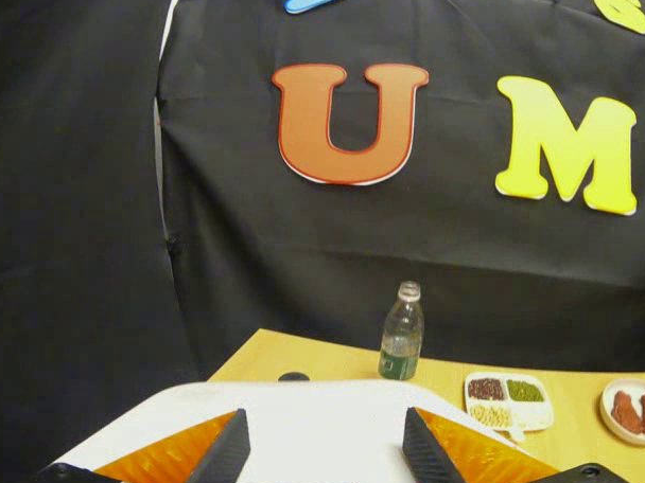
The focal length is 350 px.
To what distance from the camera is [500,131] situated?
0.55 metres

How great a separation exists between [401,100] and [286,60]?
10.00 inches

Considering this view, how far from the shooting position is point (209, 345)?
789 mm

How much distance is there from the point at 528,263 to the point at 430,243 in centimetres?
21.1

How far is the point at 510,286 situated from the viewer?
595 millimetres

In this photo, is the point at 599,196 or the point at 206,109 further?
the point at 206,109

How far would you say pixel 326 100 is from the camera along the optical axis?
609mm

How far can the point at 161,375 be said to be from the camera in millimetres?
726

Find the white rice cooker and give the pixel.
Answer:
(311, 439)

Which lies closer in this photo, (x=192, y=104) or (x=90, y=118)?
(x=90, y=118)

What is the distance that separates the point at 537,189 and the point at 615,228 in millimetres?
214

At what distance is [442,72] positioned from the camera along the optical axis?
551 mm

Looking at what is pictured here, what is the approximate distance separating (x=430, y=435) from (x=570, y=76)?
0.77 meters

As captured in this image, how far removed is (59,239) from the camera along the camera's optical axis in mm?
515

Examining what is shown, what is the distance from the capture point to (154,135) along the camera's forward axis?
651 millimetres

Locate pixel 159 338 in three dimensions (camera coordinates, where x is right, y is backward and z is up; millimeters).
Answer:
(-399, -721, -255)

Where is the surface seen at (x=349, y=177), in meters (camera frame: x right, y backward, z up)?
(0.050, -0.627, 0.138)
